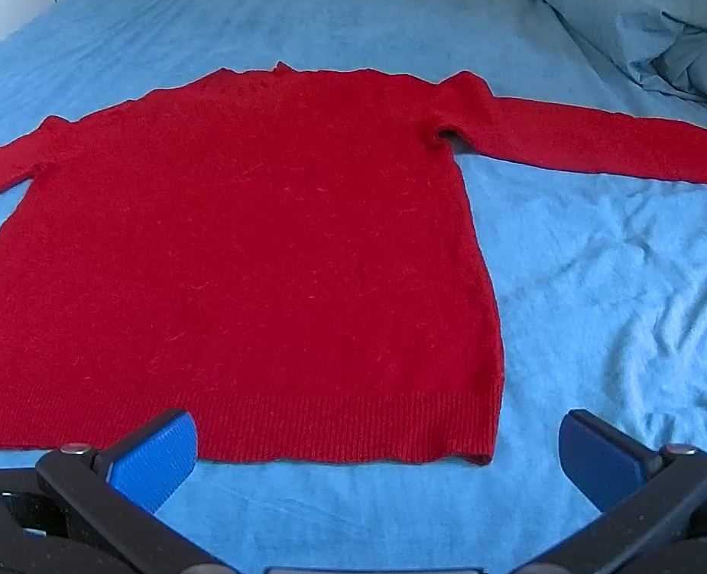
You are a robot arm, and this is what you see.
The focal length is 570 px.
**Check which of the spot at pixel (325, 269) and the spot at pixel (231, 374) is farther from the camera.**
The spot at pixel (325, 269)

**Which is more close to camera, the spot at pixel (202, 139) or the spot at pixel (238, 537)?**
The spot at pixel (238, 537)

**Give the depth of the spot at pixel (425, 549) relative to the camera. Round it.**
28 cm

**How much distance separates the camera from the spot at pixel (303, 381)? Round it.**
36 cm

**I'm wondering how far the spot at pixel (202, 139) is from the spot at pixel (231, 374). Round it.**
34 cm

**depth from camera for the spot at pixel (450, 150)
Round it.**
57 cm

